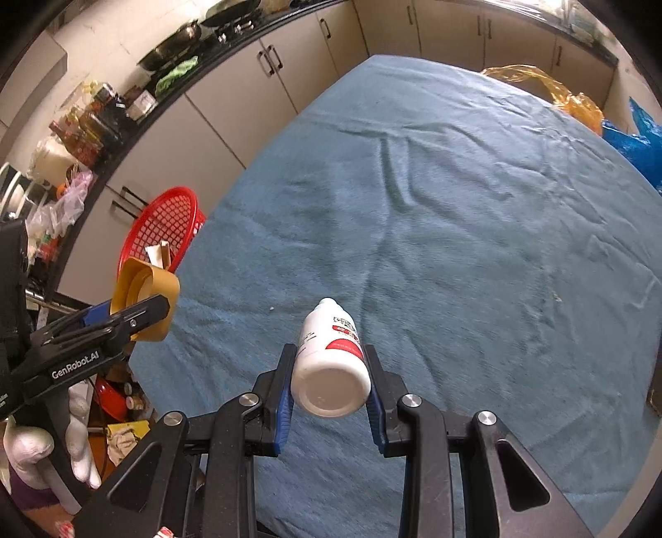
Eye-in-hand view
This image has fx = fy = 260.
Prompt: From the camera, how far is the spot at pixel (377, 266)?
Response: 21.7 centimetres from the camera.

Prompt: Need to know if the spot at pixel (161, 378) is further from the camera than the spot at pixel (140, 172). Return a boolean.
Response: false

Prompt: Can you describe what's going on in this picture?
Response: A robotic gripper holds a small bottle over a table covered with a blue cloth in a kitchen, with another gripper and a gloved hand off to the left.

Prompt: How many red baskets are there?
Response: There is one red basket.

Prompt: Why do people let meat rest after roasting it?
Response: Resting helps the meat keep its juices when it is cut.

Prompt: Is it the case that the spot at pixel (291, 433) is closer to the camera than the spot at pixel (474, 149)? Return a boolean.
Response: true

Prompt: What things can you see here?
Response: Gripper, bottle, blue cloth, basket, cabinets, pans, plastic bags, gloved hand

Prompt: Tell me the depth offset from the white bottle at (331, 360) to the spot at pixel (233, 215).
Response: 19.8 centimetres, approximately.

